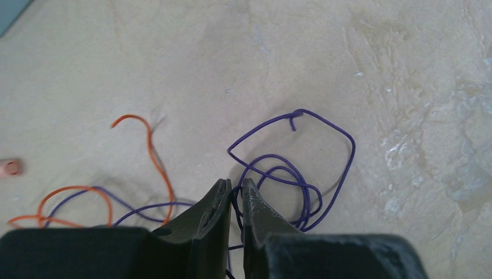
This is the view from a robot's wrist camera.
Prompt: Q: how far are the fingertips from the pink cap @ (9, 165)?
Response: around 16.3 cm

